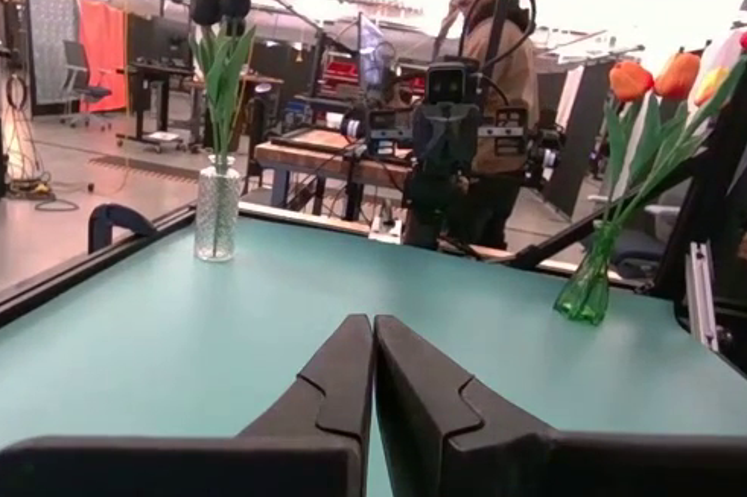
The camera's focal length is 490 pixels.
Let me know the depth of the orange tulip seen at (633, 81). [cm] about 51.4 cm
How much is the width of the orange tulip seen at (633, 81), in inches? about 1.6 in
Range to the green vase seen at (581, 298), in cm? about 63.4 cm
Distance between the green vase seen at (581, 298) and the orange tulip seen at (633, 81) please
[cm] about 26.8 cm
